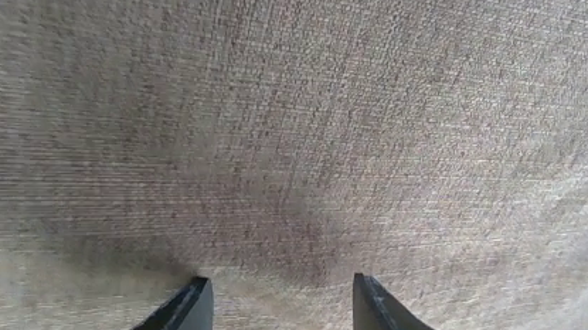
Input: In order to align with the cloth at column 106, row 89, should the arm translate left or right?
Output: Left.
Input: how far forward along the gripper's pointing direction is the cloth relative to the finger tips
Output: 11 millimeters.
